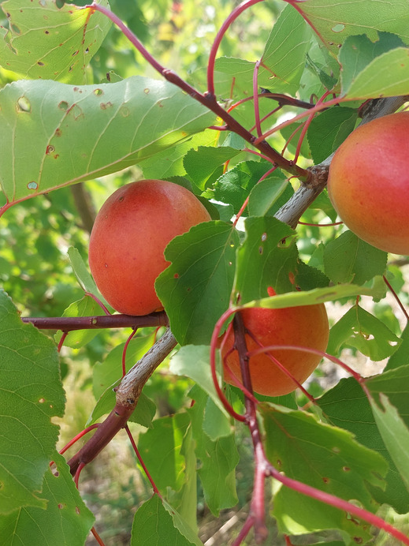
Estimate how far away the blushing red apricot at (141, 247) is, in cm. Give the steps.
Edge pixels: (177, 183), (111, 306)
Real size ≈ 4.6 cm
Size in pixels = √((177 − 111)² + (306 − 183)²) = 140 px
Focal length ≈ 560 px
Distance = focal length × real size ÷ size in pixels = 560 × 4.6 ÷ 140 = 18.4 cm
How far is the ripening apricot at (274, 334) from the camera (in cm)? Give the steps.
Edge pixels: (221, 349), (326, 349)
Real size ≈ 3.4 cm
Size in pixels = 326 − 221 = 105 px
Distance = focal length × real size ÷ size in pixels = 560 × 3.4 ÷ 105 = 18.1 cm
